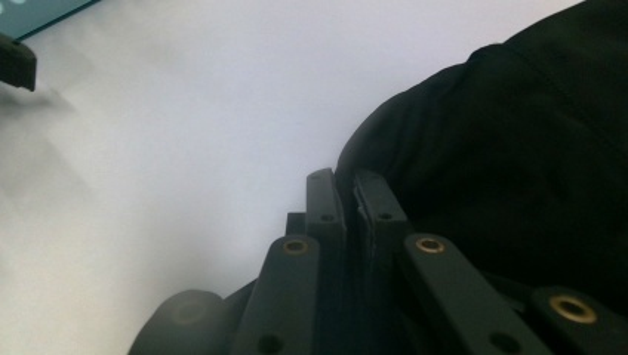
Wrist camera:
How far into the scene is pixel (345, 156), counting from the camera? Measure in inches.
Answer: 4.7 in
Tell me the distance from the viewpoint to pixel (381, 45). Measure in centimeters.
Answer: 16.7 cm
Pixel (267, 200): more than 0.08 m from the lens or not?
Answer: Yes
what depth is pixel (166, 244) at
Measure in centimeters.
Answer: 12.5 cm
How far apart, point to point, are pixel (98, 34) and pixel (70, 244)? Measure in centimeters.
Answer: 15.2 cm
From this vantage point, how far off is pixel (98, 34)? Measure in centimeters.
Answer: 21.1 cm
